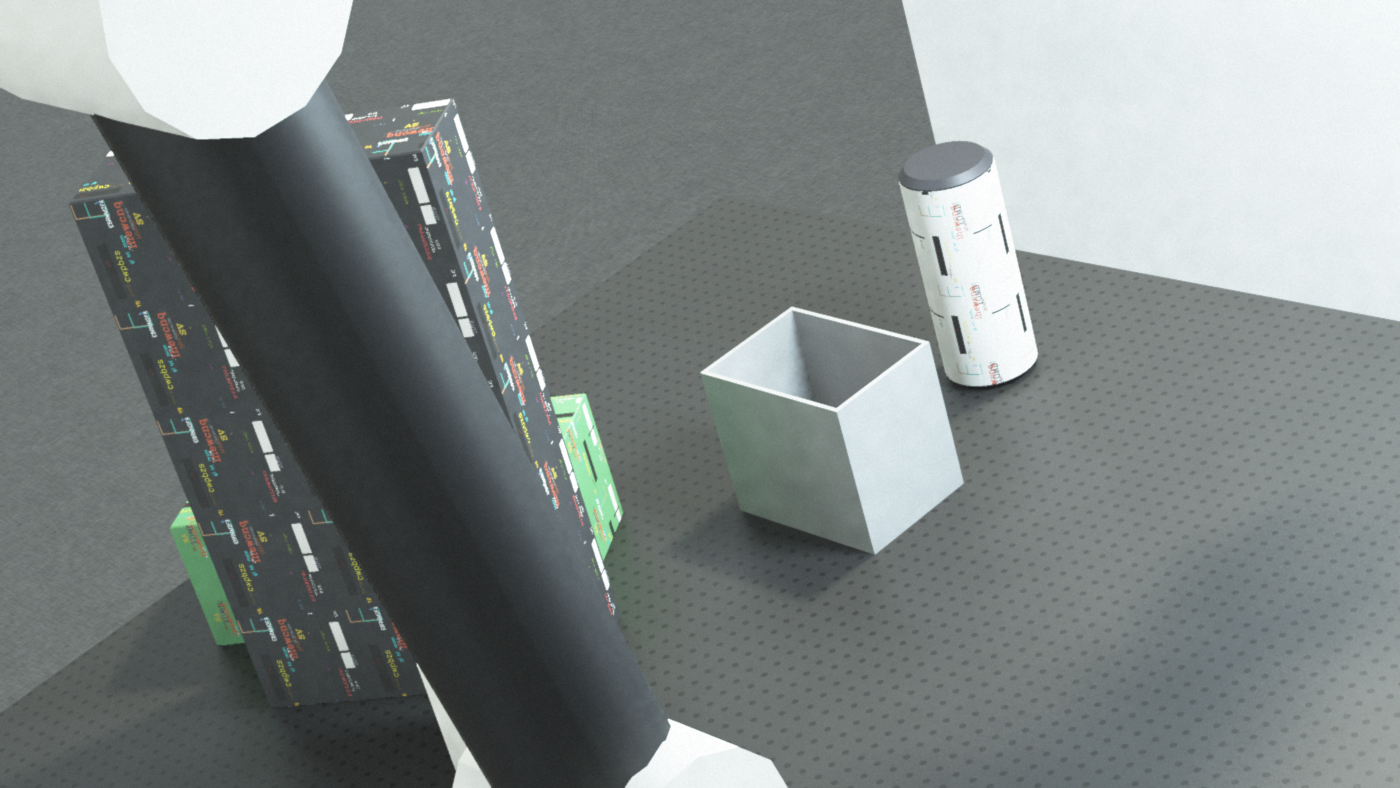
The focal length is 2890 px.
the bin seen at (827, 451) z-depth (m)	1.5
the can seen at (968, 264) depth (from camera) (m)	1.6
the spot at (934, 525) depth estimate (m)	1.5
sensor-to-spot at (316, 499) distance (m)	1.4
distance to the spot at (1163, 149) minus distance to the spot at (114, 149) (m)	1.0
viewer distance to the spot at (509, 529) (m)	1.1
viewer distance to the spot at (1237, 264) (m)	1.9
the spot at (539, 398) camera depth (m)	1.4
